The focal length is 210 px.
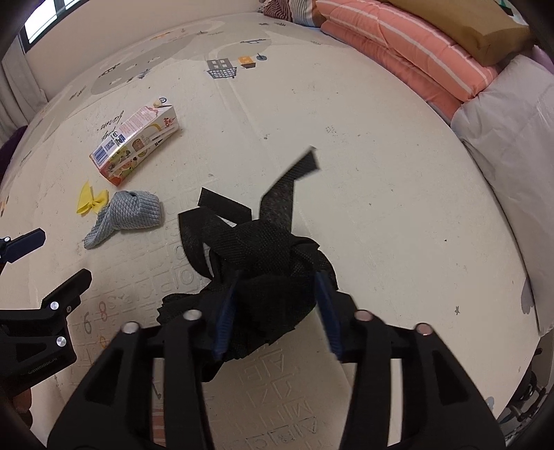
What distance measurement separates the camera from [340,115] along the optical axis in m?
0.267

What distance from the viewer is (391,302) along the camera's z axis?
16.6 centimetres

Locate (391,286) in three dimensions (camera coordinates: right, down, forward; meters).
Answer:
(0.107, 0.060, 0.172)

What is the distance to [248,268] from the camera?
12.2 centimetres

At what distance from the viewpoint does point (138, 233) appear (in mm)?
189

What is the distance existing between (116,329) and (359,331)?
8.53 inches

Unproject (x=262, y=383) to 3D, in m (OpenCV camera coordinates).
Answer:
(-0.011, 0.132, 0.138)

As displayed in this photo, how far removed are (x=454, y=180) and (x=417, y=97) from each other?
222 mm

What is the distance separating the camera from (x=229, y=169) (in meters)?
0.221

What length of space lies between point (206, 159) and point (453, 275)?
0.314 m

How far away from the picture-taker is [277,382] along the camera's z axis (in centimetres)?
13.9

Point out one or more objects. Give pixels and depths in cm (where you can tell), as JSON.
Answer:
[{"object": "grey cushion", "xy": [512, 132]}, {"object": "crumpled black bag", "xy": [274, 277], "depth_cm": 11.3}]

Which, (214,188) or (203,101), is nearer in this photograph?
(214,188)

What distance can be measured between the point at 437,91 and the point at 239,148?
1.373 ft

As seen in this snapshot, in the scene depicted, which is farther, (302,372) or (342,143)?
(342,143)

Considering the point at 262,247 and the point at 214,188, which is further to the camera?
the point at 214,188

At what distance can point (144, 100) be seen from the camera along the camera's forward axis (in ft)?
0.940

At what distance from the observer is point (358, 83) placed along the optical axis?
317 mm
